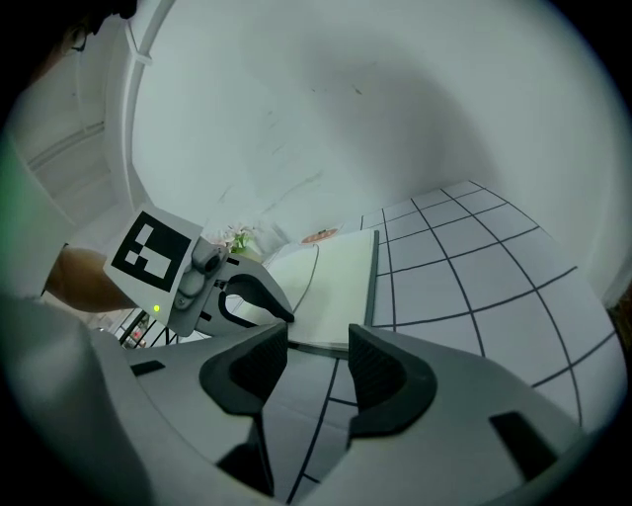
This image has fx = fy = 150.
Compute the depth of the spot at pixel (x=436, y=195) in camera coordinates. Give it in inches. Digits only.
9.5
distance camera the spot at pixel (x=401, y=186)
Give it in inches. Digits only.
11.4
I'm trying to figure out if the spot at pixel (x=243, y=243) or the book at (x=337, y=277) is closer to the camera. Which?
book at (x=337, y=277)
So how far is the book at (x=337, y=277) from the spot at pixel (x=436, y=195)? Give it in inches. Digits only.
10.2
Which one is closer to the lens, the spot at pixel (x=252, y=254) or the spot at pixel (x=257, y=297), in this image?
spot at pixel (x=257, y=297)
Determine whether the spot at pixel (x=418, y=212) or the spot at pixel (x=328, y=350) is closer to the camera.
spot at pixel (x=328, y=350)
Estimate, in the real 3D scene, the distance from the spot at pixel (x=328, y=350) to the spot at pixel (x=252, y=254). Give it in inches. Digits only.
17.3
